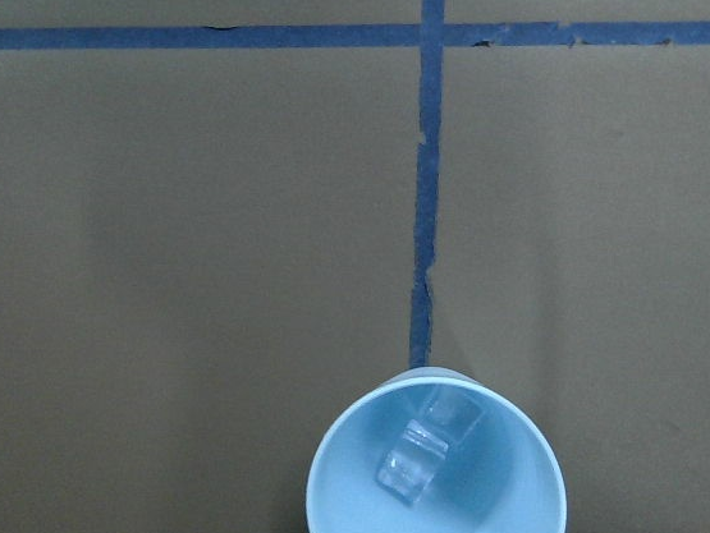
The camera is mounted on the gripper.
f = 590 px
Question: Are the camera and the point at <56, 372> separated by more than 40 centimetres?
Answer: No.

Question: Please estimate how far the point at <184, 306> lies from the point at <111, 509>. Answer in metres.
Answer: 0.101 metres.

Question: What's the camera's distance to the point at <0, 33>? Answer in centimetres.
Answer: 28.2 centimetres.

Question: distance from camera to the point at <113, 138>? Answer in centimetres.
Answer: 27.5 centimetres.

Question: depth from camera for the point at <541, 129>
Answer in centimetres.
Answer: 25.0 centimetres.

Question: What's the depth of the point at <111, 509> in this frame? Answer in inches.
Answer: 10.8 inches.

